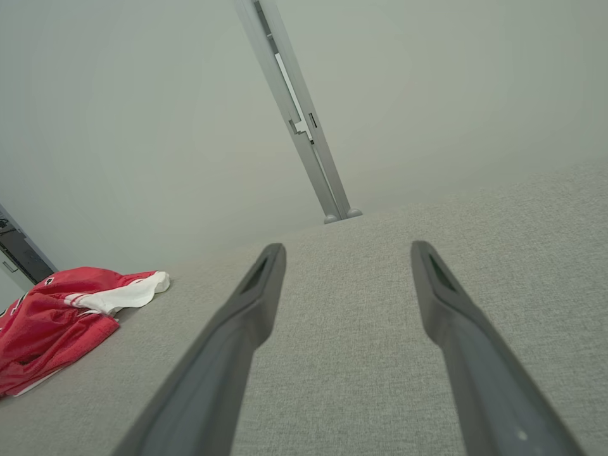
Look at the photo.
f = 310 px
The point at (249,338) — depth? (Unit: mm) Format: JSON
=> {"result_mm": 80}
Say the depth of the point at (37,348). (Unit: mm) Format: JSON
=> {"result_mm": 427}
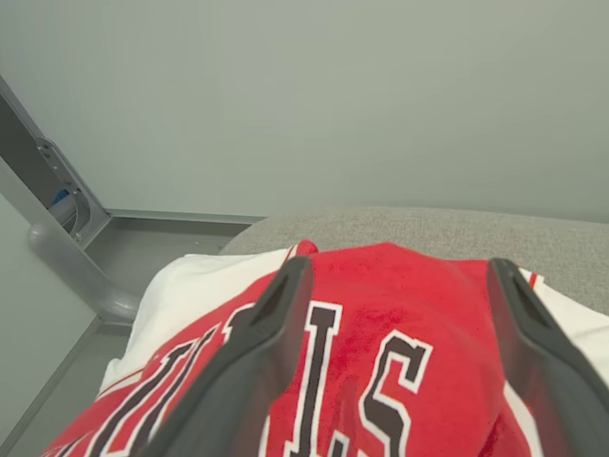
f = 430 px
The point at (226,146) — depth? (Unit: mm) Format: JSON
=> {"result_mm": 669}
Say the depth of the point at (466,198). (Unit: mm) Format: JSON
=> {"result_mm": 587}
